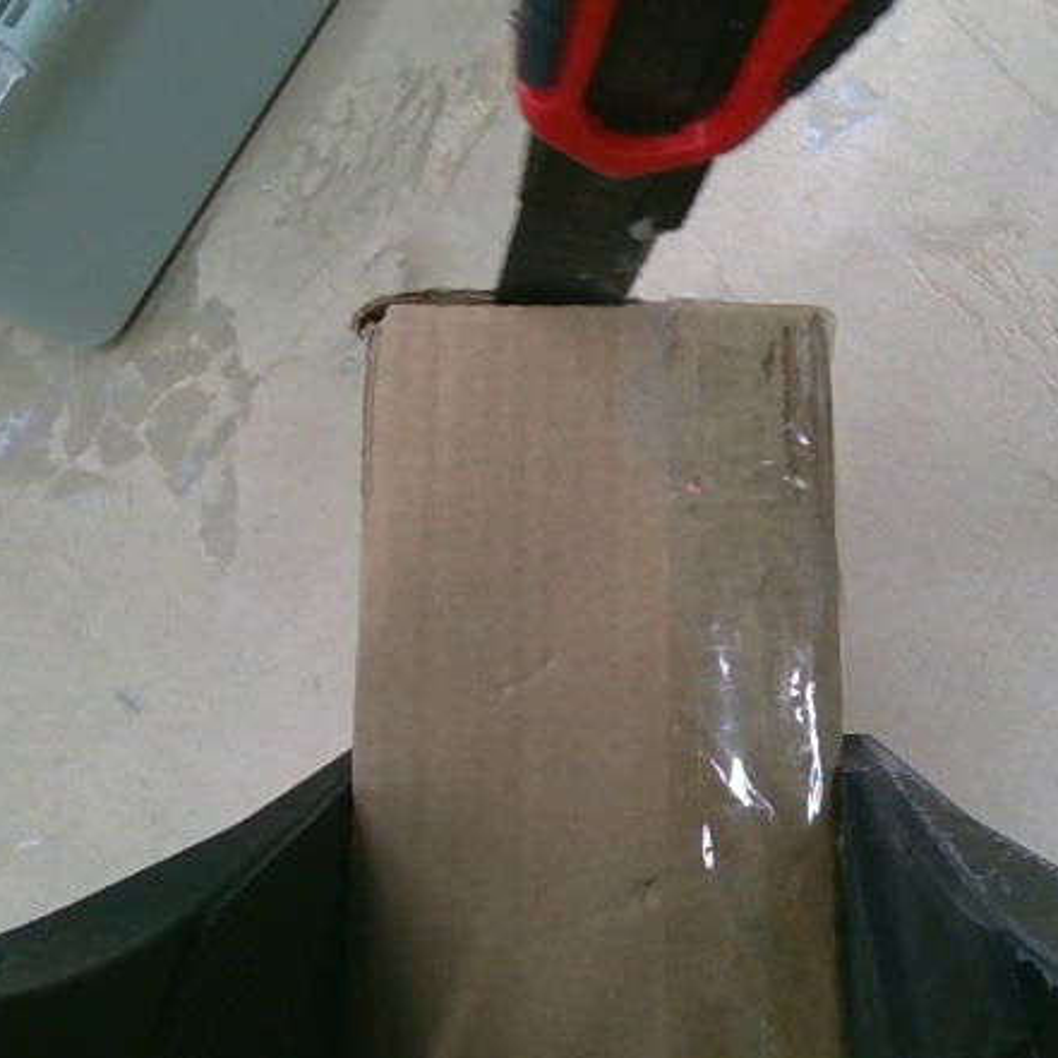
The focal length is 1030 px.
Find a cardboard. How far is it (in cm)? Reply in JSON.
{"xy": [596, 720], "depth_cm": 12.3}
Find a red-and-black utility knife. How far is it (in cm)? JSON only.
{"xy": [658, 77], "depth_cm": 9.6}
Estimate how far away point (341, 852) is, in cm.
11.6
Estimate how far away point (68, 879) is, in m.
0.319
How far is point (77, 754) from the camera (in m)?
0.326
